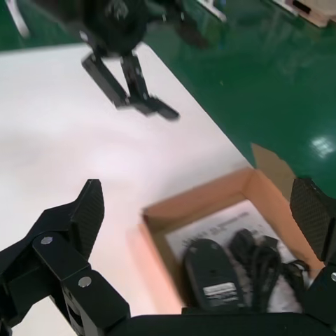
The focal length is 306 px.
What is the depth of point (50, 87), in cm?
55.8
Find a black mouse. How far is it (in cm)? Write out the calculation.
Position in the image: (210, 271)
Endpoints: (189, 284), (233, 268)
Size in pixels = √((233 − 189)² + (284 − 268)²) = 47 px
Actual size ≈ 5.4 cm
Depth = focal length × actual size / size in pixels = 306 × 5.4 / 47 = 35.2 cm
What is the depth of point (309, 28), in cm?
298.5
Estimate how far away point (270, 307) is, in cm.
35.5
